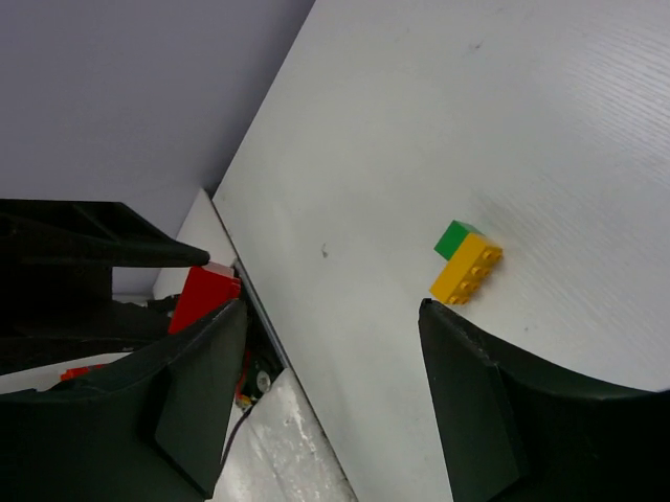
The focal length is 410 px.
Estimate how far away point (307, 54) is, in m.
0.57
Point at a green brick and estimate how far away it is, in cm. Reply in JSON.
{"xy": [456, 232], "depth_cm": 34.9}
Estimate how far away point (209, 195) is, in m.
0.76
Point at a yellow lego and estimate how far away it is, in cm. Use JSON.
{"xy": [475, 256], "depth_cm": 33.4}
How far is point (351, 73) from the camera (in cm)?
50.4
